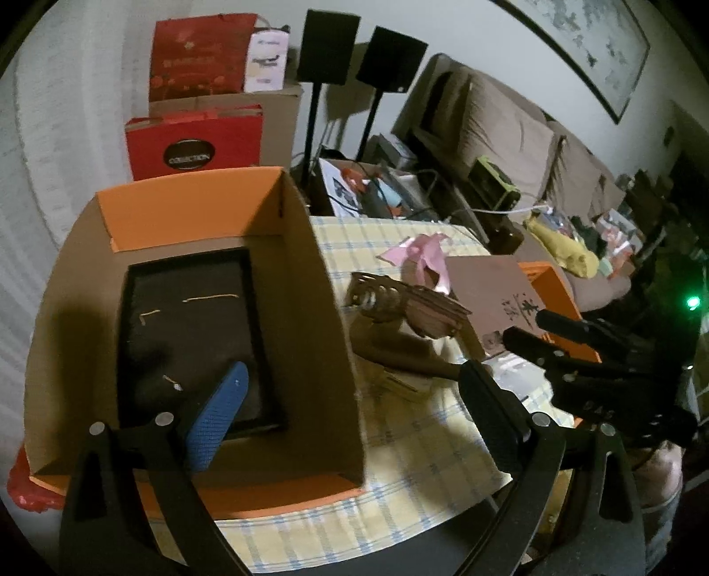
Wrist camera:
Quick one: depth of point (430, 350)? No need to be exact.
25 cm.
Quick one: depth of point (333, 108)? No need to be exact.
89 cm.
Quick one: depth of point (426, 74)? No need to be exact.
82 cm.
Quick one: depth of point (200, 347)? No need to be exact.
21 cm.
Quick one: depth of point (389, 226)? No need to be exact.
40 cm.
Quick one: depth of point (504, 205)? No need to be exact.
56 cm.
